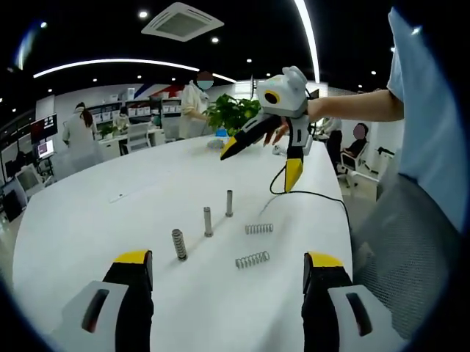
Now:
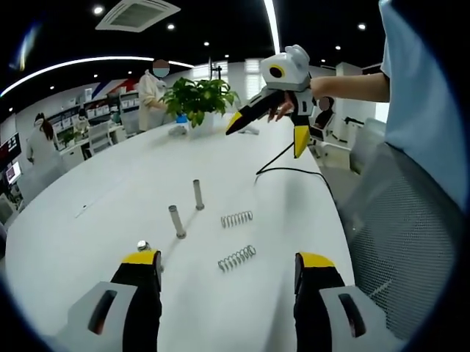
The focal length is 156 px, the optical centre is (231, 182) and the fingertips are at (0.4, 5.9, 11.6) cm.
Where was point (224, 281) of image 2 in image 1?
[239, 278]
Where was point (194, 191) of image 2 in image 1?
[227, 199]
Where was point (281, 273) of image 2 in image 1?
[290, 279]
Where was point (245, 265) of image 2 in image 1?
[258, 268]
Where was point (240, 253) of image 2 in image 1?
[256, 256]
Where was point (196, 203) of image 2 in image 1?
[226, 210]
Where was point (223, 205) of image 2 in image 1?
[249, 216]
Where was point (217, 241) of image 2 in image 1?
[238, 244]
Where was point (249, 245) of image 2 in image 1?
[265, 251]
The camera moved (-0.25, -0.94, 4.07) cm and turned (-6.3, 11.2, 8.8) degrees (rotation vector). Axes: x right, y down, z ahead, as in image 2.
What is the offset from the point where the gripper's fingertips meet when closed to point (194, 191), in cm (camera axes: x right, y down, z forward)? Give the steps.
In image 1: (227, 199)
Lens distortion: small
With the camera's turn undone = (227, 199) rotated by (6.3, -11.2, -8.8) degrees = (198, 185)
Parallax in y = 185 - 191 = -6 px, too small to triangulate
Estimated depth: about 26.2 cm
Right of the camera = (x - centre x) * depth / focal length = (194 - 231) * 26.2 / 156 = -6.2 cm
Down from the camera = (y - centre y) * depth / focal length = (191 - 182) * 26.2 / 156 = 1.5 cm
Offset = (right, down, depth) - fingertips = (-6.2, 1.5, 26.2) - (0.4, 5.9, 11.6) = (-6.6, -4.4, 14.6) cm
If I closed now, would that point be between the fingertips? no
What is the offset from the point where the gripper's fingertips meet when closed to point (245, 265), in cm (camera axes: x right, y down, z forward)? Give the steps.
In image 1: (258, 268)
Lens distortion: large, but it mostly cancels out here
With the camera's turn undone = (258, 268) rotated by (6.3, -11.2, -8.8) degrees = (237, 243)
Parallax in y = 243 - 265 = -22 px
Pixels from centre = 243 - 182 = 61 px
Depth = (focal length * move down - pixels from centre * move ahead) / parallax = (156 * (-0.94) - 61 * 4.07) / (-22) = (-146.64 - 248.27) / (-22) = -394.91 / (-22) = 18.0 cm
Right of the camera: about 1.8 cm
Down from the camera: about 10.8 cm
Offset = (right, down, depth) - fingertips = (1.8, 10.8, 18.0) - (0.4, 5.9, 11.6) = (1.4, 4.9, 6.4) cm
If I closed now, would that point be between the fingertips? no
